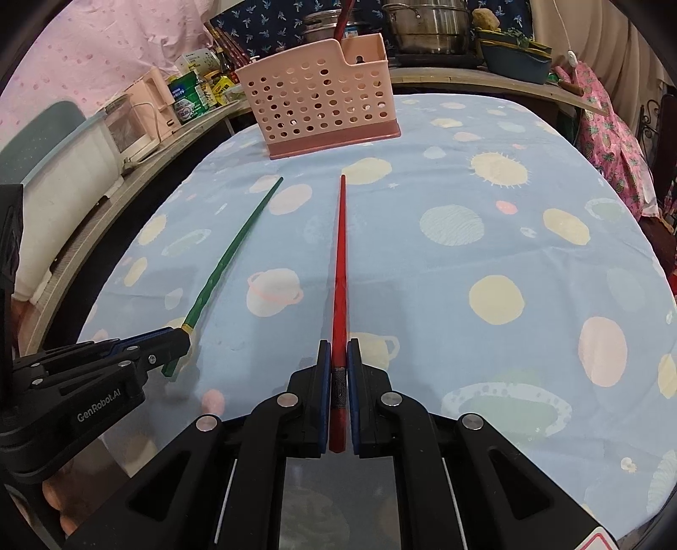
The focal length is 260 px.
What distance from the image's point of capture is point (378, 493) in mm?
93

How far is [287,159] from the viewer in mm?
320

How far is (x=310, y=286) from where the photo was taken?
17.8 centimetres

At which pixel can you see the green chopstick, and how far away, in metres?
(227,259), 0.213 metres

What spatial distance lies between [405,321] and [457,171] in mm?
169

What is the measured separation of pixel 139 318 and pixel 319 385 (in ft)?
0.760

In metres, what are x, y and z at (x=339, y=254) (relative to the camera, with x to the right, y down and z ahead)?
(0.000, -0.021, 0.182)

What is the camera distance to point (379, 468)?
0.331ft

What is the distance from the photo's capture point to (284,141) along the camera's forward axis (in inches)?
12.48

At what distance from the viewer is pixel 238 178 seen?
0.328 m

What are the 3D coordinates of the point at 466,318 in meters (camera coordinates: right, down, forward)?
(0.072, 0.019, 0.137)

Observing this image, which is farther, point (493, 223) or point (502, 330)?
point (493, 223)

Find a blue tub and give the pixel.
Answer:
[513, 61]

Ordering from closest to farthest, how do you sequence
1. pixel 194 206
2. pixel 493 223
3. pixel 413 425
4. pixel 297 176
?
pixel 413 425 → pixel 493 223 → pixel 297 176 → pixel 194 206

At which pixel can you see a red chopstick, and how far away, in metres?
(340, 258), 0.178 metres

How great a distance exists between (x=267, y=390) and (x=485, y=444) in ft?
0.395

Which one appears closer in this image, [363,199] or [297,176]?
[363,199]

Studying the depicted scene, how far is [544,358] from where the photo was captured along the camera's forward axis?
10.8cm

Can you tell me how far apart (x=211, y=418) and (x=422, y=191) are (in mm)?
223

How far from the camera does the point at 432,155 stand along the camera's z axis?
248 millimetres
